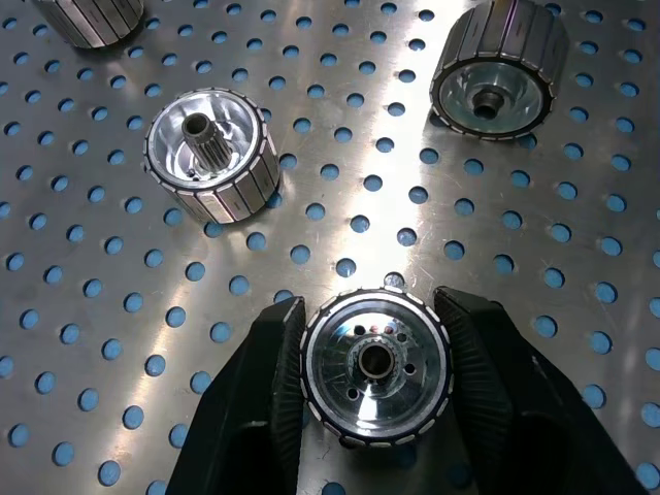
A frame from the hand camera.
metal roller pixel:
x=375, y=367
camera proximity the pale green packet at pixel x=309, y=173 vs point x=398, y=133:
not in frame
